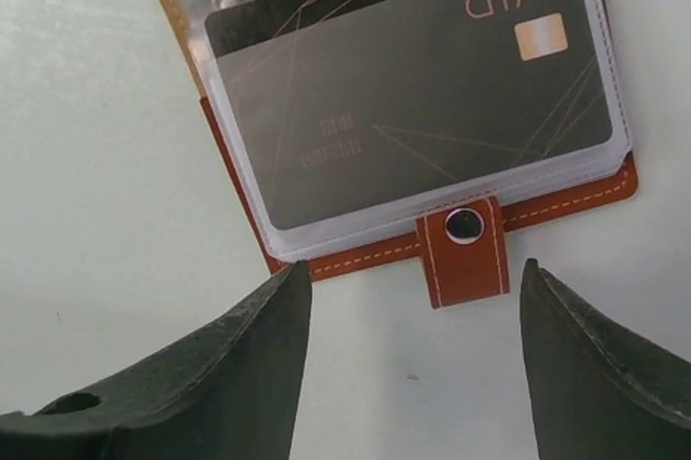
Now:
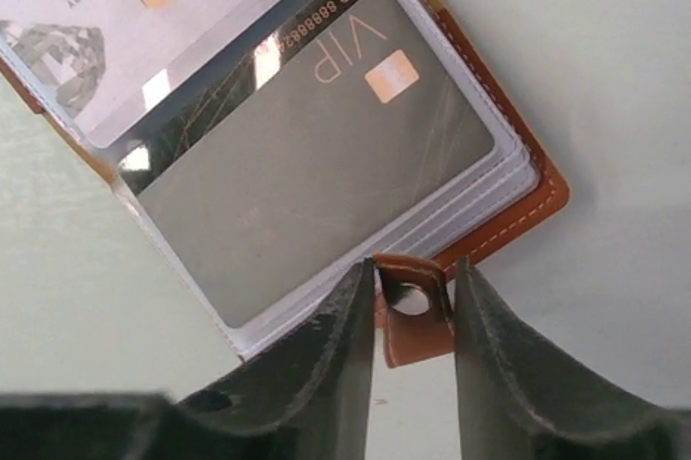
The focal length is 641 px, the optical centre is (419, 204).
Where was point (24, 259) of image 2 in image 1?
[76, 141]
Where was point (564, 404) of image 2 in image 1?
on the gripper
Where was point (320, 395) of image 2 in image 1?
on the gripper
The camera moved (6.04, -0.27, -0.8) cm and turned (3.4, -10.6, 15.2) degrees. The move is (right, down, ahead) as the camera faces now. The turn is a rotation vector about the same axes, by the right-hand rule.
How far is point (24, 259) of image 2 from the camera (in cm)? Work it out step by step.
Same point in image 1: (76, 141)
Lens distortion: small
Without the rotation = (76, 141) rotated by (-3.4, 10.6, -15.2) degrees = (216, 252)
Shift in x = 216 − 24 = 192 px
Pixels from centre = 216 − 419 = -203 px
Depth = (focal length × move right − pixels from centre × move ahead) / shift = (641 × 6.04 − (-203) × (-0.8)) / 192 = (3871.64 − 162.4) / 192 = 3709.24 / 192 = 19.3 cm
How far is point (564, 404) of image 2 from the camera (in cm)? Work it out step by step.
Same point in image 1: it moves with the camera, so can't triangulate
Estimated depth ≈ 7.2 cm
